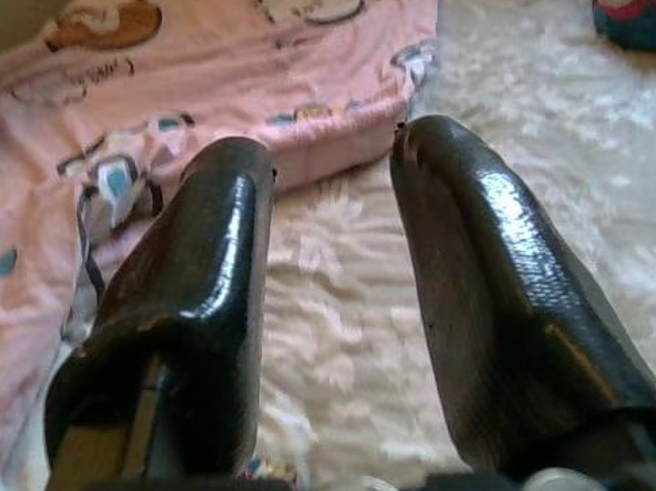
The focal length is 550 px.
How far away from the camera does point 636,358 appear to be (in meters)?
0.070

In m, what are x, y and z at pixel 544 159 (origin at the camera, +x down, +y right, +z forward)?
(-0.110, 0.277, 0.691)

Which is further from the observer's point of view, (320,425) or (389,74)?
(389,74)

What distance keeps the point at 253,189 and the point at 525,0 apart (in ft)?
3.685

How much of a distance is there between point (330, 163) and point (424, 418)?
0.304 metres

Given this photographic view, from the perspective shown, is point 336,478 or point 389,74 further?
point 389,74

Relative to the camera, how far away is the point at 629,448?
2.53 inches

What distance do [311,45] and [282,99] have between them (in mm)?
144

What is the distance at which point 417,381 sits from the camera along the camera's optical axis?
1.519 feet

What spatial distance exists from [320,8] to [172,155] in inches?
19.44

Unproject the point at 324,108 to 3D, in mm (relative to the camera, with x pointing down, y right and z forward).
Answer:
(-178, -5, 698)

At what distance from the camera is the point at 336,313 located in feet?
1.661

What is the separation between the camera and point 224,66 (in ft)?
2.468

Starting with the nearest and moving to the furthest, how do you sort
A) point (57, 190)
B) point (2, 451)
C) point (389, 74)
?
point (2, 451) → point (57, 190) → point (389, 74)

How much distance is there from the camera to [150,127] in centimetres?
65.6

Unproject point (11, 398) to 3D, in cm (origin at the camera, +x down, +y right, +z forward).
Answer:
(10.7, -22.1, 37.8)

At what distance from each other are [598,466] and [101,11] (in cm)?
96.2

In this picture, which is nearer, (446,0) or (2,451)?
(2,451)

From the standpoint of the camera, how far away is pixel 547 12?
99.0 centimetres

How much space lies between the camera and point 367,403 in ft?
1.461

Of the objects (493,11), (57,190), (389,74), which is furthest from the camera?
(493,11)

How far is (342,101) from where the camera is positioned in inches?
28.08

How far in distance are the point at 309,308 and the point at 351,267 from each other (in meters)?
0.067
